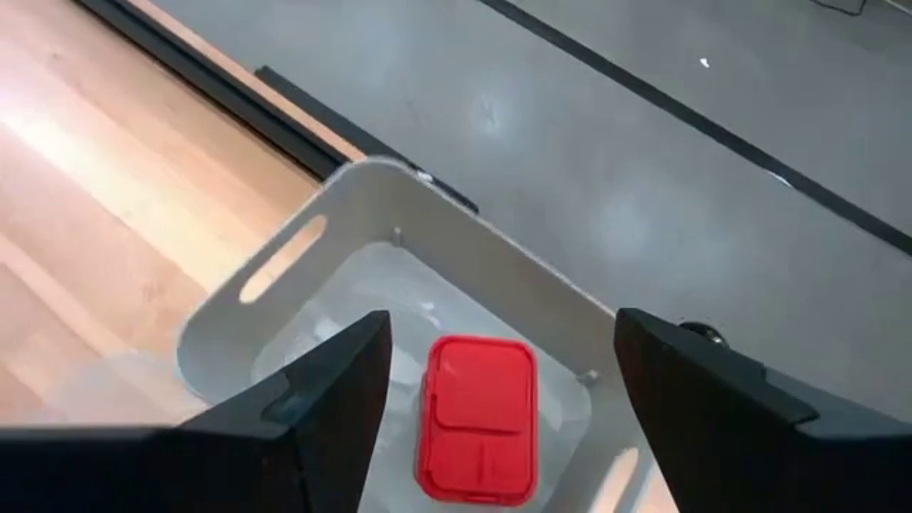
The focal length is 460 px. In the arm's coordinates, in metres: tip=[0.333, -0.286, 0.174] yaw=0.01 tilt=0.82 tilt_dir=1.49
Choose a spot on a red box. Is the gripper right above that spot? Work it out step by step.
Red box: pixel (479, 406)
Spot straight below the gripper: (456, 400)
Error right in the picture ≈ 0.009 m
Error up in the picture ≈ -0.002 m
Picture right, in the arm's axes = (cos(yaw), sin(yaw)) = (cos(0.01), sin(0.01)) = (1.000, 0.010)
Picture up, in the arm's axes = (-sin(yaw), cos(yaw)) = (-0.010, 1.000)
Move = error right × picture right + error up × picture up = 0.009 × (1.000, 0.010) + (-0.002) × (-0.010, 1.000) = (0.009, -0.002) m
Goal = tip + move = (0.333, -0.286) + (0.009, -0.002) = (0.342, -0.288) m
Distance to move = √(0.009² + (-0.002)²) = 0.009 m
Lined up (within 0.02 m)? 0.009 < 0.02, so yes
